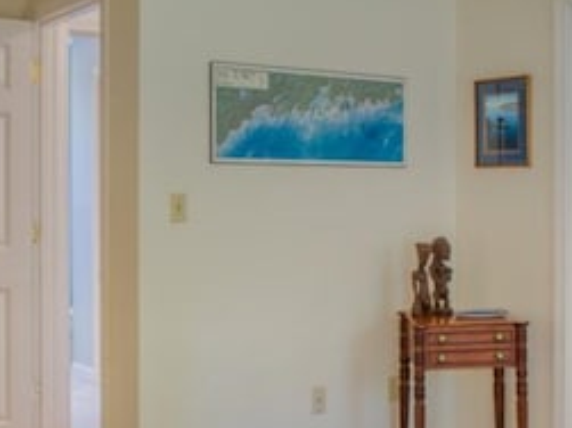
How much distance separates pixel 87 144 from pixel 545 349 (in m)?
3.54

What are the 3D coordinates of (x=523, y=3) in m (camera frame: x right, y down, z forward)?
(0.98, -0.87, 4.01)

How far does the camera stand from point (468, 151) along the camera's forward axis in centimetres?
426

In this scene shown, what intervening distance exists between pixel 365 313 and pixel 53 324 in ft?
4.64

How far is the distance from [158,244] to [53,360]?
1202 mm

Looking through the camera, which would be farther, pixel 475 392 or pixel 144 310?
pixel 475 392

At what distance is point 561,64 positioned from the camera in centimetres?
384

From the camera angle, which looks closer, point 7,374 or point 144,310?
point 144,310

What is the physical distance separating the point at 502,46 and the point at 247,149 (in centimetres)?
123

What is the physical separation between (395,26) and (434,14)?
228 millimetres

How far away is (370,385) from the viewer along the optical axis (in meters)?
4.06

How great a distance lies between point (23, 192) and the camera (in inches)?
170

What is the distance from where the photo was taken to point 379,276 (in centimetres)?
410

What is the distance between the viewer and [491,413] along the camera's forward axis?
13.7 ft

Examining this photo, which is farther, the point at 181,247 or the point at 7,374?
the point at 7,374

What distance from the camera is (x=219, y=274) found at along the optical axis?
3.65 metres

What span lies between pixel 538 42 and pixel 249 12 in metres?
1.19

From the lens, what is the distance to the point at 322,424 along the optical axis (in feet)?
12.9

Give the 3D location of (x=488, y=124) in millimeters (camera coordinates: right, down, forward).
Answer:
(867, -385, 4152)

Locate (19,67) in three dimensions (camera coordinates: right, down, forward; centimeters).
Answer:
(-117, -65, 428)

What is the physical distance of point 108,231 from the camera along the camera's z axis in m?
3.64
